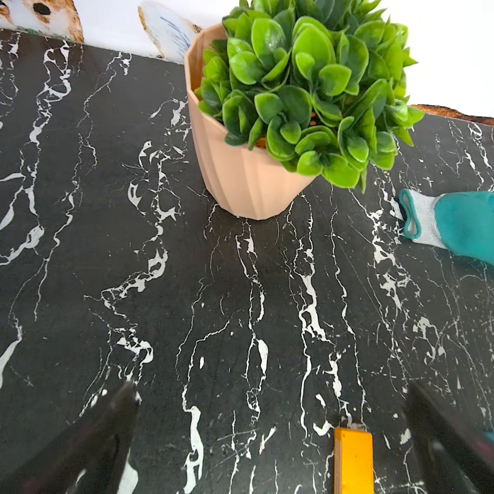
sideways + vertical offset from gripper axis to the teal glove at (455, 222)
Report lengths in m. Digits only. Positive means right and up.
(0.223, -0.046)
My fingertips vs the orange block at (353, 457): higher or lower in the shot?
Higher
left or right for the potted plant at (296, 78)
right
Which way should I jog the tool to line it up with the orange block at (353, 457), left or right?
right
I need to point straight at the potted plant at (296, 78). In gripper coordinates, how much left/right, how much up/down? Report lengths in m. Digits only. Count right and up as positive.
(0.012, 0.095)
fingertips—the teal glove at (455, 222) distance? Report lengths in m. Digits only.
0.341
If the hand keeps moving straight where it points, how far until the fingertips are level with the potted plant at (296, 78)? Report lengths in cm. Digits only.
11.5
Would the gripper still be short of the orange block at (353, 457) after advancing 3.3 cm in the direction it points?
Yes
